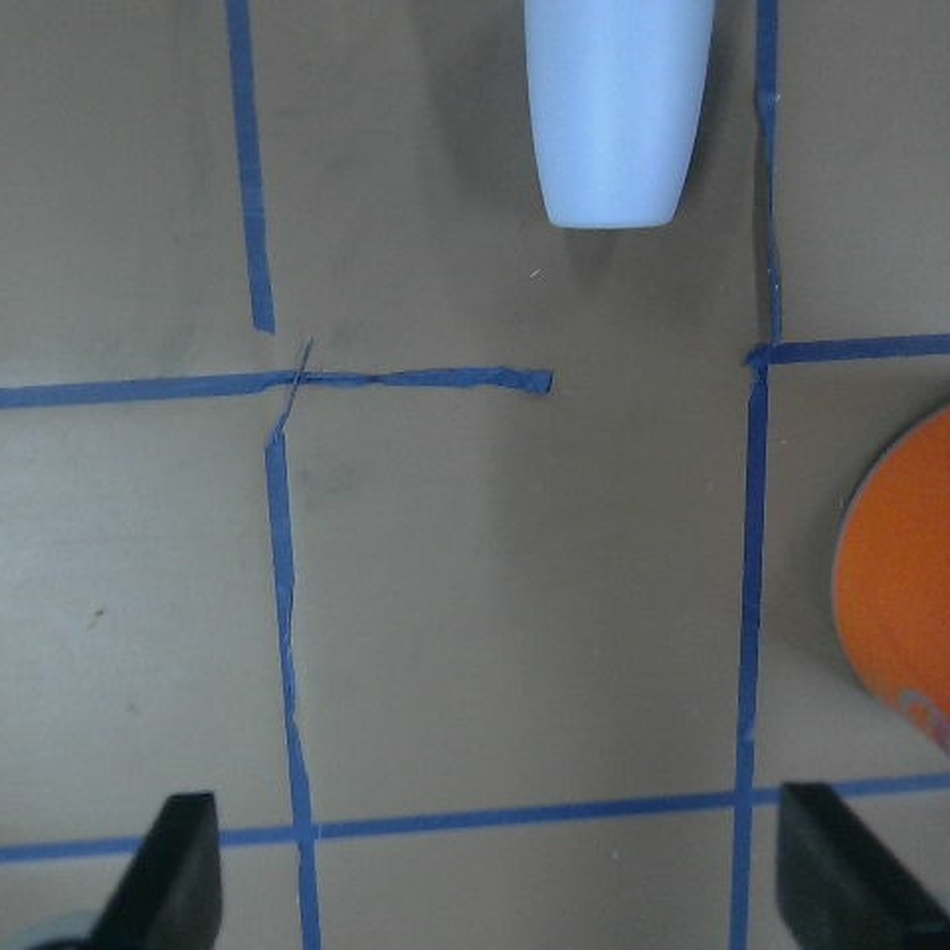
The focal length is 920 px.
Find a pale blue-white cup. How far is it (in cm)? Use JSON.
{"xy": [614, 64], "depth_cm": 35.6}
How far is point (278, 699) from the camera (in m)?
0.477
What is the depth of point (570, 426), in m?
0.454
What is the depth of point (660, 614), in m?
0.478
